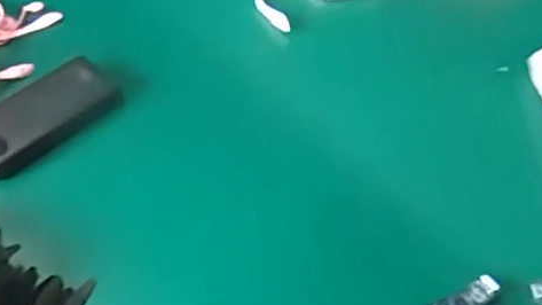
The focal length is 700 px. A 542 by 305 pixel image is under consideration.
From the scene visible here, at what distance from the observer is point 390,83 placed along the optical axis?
79.1 cm

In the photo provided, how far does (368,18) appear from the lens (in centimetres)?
82.4

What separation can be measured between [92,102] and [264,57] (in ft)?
0.802

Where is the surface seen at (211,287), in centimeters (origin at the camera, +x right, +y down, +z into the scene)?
(-6.7, 14.8, 78.2)

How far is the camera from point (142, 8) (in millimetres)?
967

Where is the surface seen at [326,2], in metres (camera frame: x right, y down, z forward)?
(0.064, -0.177, 0.833)

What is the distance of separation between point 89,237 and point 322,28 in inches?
14.10

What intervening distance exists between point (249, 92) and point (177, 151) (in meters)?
0.118

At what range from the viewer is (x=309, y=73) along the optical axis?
0.811 metres

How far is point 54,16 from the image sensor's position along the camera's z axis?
795 mm

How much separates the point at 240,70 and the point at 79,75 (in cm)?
20.8

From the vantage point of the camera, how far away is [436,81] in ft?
2.565

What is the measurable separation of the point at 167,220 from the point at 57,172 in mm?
134

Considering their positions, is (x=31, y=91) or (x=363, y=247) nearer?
(x=31, y=91)

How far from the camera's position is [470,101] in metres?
0.767

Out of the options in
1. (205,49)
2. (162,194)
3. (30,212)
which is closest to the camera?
(30,212)

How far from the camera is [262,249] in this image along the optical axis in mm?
781

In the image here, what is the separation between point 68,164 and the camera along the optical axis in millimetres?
682

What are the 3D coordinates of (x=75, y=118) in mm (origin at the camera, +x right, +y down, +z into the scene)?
(-194, -33, 676)

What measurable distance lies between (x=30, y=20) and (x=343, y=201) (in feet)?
1.355

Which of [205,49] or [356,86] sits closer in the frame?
[356,86]

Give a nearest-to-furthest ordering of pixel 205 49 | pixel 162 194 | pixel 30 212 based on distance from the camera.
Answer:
pixel 30 212 → pixel 162 194 → pixel 205 49

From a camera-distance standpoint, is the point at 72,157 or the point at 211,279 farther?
the point at 211,279
